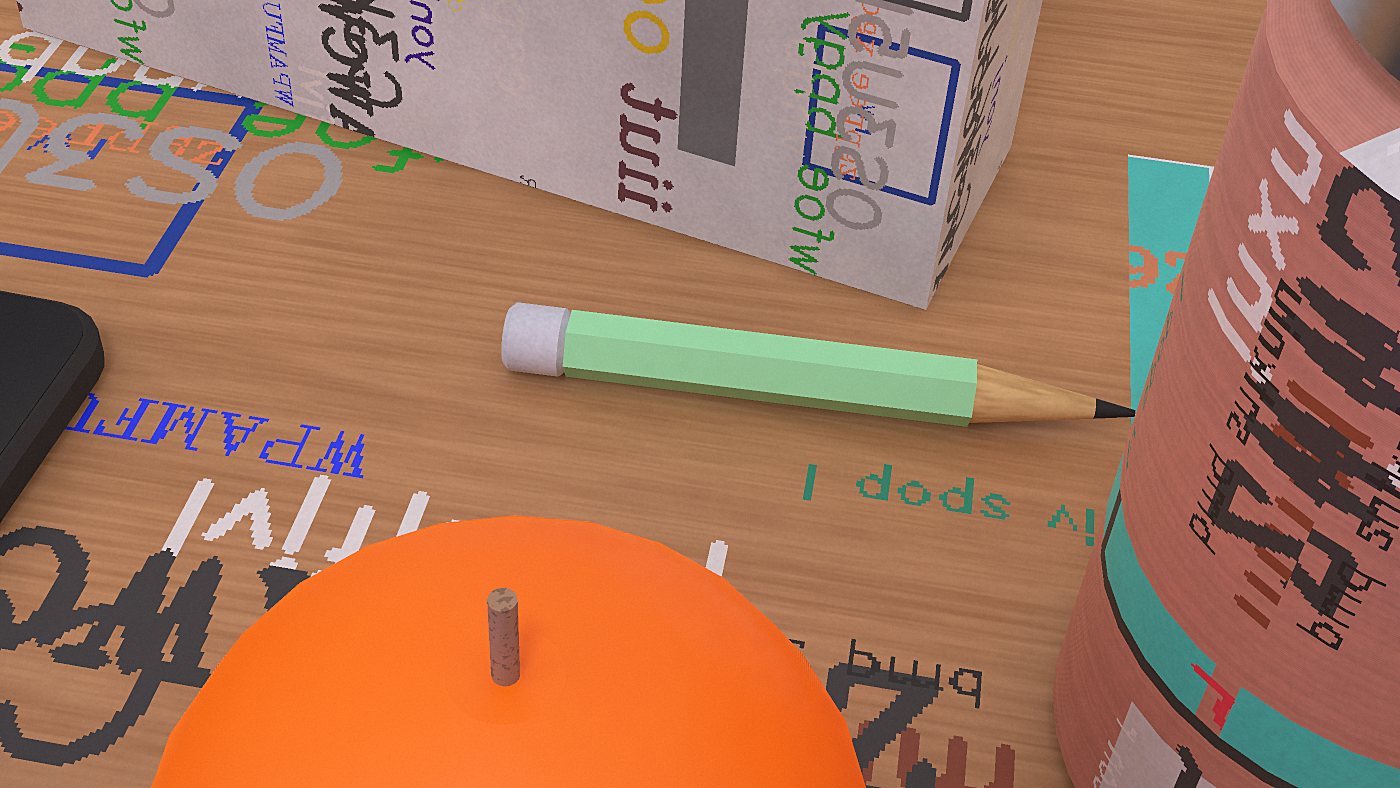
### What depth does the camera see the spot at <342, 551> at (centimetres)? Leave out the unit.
24.5

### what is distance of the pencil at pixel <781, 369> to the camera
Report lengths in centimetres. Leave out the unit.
26.4

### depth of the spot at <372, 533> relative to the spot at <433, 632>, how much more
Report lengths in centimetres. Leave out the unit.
9.5

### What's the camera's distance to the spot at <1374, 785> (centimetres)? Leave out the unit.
17.5

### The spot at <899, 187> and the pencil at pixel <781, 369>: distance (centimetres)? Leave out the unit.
3.6

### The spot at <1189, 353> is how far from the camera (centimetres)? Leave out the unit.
17.4

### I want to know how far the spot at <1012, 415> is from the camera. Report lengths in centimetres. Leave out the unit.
26.4

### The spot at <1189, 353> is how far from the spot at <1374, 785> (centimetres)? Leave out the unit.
4.8

